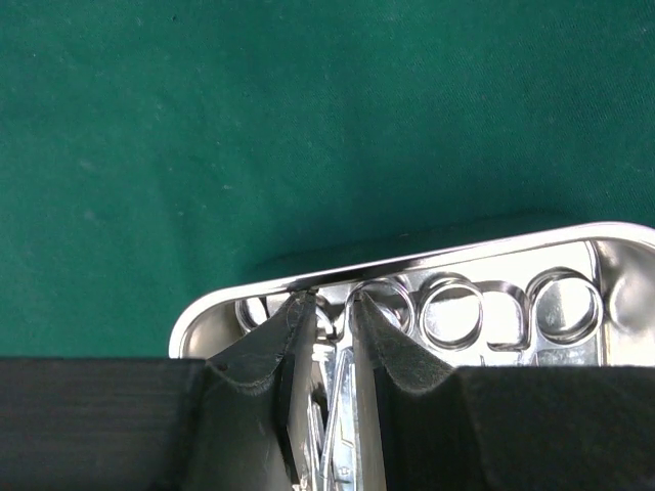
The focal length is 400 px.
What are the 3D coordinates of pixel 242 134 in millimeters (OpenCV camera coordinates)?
(-34, -42, 147)

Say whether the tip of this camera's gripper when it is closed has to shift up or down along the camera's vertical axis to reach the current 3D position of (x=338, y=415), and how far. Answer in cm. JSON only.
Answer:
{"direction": "down", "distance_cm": 5.7}

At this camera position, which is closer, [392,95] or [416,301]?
[392,95]

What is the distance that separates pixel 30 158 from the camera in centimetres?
16.0

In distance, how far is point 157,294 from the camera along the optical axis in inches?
6.84

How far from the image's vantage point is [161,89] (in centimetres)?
14.5

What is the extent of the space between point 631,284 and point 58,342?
0.804 ft

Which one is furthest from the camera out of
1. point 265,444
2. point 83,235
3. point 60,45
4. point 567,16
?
point 83,235

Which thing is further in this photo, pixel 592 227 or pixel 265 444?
pixel 592 227

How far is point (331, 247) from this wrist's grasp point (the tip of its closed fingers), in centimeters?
2.1

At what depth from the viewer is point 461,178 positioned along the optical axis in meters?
0.143

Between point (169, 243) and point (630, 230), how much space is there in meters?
0.158

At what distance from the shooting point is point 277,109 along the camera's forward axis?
0.143m

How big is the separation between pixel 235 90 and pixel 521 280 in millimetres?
128

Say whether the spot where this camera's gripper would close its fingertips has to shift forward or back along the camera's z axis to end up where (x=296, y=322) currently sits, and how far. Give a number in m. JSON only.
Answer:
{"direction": "back", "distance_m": 0.042}

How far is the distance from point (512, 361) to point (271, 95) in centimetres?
14.0

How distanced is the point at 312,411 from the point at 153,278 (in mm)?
92

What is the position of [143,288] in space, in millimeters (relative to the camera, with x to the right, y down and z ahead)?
(-83, 17, 174)

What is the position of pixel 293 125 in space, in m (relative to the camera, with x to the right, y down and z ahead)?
(-0.015, -0.045, 0.144)

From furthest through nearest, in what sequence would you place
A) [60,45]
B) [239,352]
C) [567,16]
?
1. [60,45]
2. [567,16]
3. [239,352]

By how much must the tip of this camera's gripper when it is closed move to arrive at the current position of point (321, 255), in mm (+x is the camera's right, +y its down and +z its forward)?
(-4, -16, 4)

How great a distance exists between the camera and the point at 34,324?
18.6cm

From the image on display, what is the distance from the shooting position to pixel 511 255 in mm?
151

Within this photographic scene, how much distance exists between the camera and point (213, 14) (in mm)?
135

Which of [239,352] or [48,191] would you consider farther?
[48,191]

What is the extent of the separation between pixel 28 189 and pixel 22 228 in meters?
0.019

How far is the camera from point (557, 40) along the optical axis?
126mm
